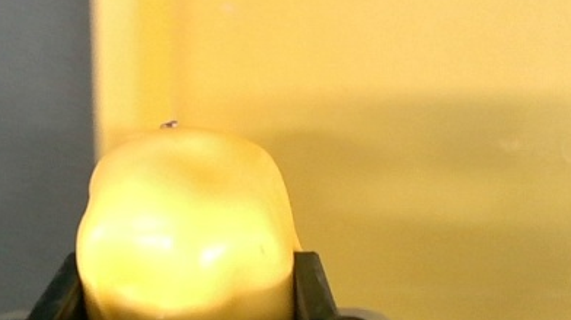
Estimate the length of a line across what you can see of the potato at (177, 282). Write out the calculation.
True size ≈ 5.1 cm
Edges: (83, 288), (291, 276)
Size in pixels = √((291 − 83)² + (288 − 276)²) = 208 px
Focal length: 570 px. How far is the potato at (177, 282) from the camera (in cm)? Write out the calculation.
Depth = focal length × true size ÷ size in pixels = 570 × 5.1 ÷ 208 = 14.0 cm
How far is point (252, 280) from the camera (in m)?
0.133
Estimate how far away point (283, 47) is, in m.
0.227
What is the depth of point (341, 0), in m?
0.224
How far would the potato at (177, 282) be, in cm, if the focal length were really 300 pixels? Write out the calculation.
Depth = focal length × true size ÷ size in pixels = 300 × 5.1 ÷ 208 = 7.4 cm
